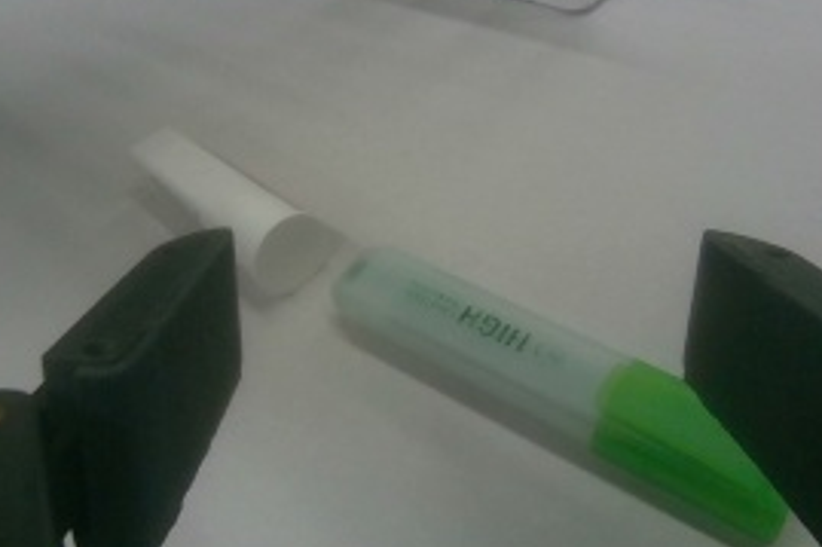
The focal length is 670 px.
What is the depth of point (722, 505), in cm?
13.5
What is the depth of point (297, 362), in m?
0.191
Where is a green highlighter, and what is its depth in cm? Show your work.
Pixel: (521, 362)
Endpoints: (547, 426), (593, 340)
Size in the image = √((593 − 547)² + (426 − 340)²) = 98 px
Actual size ≈ 2.4 cm
Depth = focal length × actual size / size in the image = 670 × 2.4 / 98 = 16.4 cm
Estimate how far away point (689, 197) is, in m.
0.209
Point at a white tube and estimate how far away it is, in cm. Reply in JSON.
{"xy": [224, 206], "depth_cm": 21.0}
